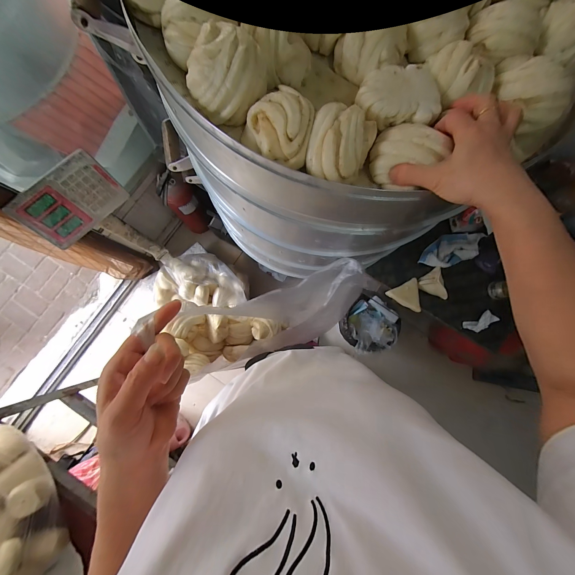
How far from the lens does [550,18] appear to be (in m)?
0.339

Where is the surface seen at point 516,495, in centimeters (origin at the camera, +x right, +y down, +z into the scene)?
(14.1, 12.8, 15.8)

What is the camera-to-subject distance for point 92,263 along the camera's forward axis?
102.4 centimetres

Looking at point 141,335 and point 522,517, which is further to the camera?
point 141,335

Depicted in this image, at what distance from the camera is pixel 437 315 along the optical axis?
2.803 feet

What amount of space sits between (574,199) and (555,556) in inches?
42.39

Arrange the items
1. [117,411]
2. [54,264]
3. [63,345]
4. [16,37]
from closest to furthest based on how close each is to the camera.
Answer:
[117,411], [16,37], [63,345], [54,264]

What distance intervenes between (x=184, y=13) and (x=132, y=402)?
423 millimetres

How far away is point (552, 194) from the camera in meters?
0.804

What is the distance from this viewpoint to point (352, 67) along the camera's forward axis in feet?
1.128

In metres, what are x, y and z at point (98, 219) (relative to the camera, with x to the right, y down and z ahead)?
(-0.538, -0.194, 0.729)

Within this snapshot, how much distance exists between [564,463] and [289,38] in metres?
0.497

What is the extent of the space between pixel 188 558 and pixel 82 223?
2.666 feet

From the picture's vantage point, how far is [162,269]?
1043mm

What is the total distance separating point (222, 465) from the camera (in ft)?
0.669

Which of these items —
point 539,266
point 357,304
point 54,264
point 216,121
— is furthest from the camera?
point 54,264

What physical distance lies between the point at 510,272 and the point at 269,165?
0.946 feet

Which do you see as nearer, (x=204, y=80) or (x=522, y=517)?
(x=522, y=517)

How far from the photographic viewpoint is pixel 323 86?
368mm

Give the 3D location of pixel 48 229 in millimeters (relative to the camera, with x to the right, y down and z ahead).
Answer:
(-622, -151, 666)

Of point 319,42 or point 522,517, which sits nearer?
point 522,517

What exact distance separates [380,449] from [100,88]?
3.892 feet

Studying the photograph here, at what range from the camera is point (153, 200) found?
42.93 inches
